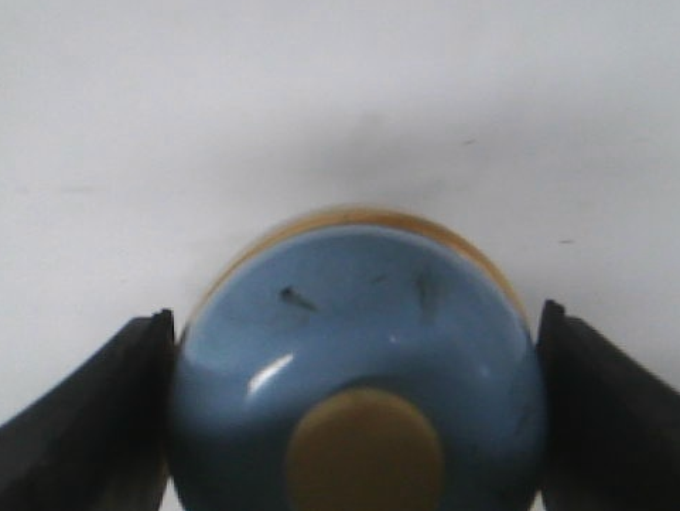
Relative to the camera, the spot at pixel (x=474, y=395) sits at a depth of 91 mm.
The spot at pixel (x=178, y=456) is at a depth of 97 mm.
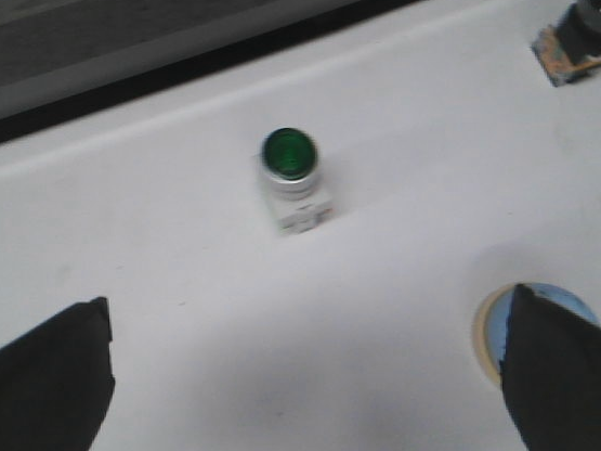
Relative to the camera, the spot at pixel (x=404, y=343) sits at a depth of 286 mm.
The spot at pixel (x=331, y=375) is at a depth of 280 mm.
